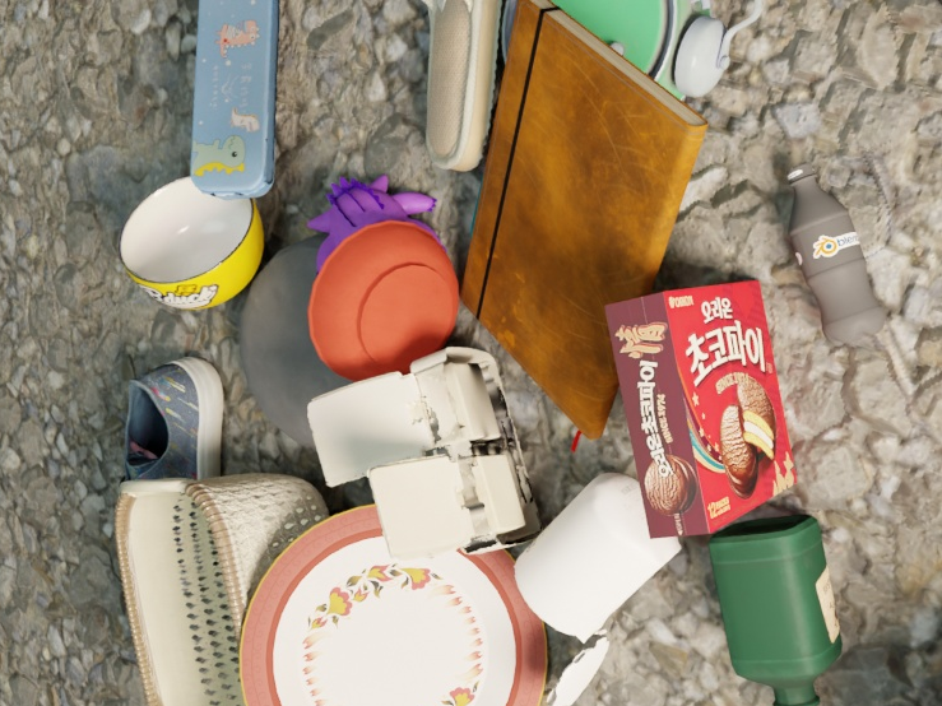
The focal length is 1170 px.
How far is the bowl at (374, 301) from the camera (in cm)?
83.5
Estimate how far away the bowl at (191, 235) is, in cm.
96.4
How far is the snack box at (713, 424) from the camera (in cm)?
70.0
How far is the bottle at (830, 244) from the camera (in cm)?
70.1
